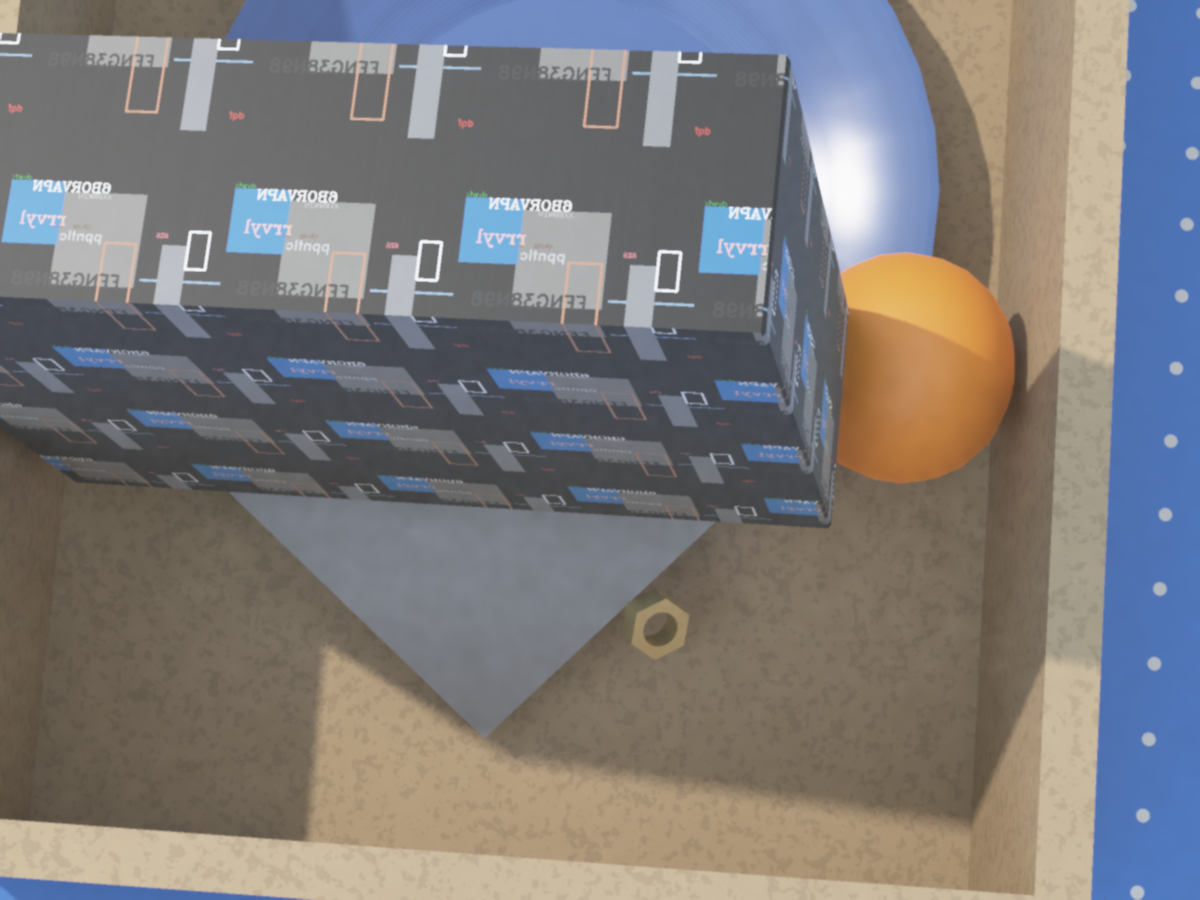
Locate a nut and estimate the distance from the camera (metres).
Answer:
(666, 635), 0.752 metres

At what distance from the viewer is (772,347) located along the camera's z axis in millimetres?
553

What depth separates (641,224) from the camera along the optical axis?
21.66 inches

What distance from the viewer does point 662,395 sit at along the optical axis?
1.940 ft

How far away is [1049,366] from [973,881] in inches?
6.32

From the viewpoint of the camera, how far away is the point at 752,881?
649 millimetres

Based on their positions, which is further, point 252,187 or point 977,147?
point 977,147

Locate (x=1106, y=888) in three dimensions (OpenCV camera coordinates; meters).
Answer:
(0.147, 0.127, 0.767)

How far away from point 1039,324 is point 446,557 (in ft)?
0.582

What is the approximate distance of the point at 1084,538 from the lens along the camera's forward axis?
2.174ft

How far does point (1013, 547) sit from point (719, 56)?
0.218 m

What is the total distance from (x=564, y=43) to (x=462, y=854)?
0.269 meters

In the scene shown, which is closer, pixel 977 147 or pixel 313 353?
pixel 313 353

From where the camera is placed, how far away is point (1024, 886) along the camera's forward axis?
0.665 m

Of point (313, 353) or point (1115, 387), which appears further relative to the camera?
point (1115, 387)

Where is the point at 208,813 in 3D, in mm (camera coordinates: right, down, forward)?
(-113, 105, 767)

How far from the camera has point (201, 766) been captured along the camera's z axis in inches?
30.28

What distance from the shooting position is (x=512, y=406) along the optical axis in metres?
0.613
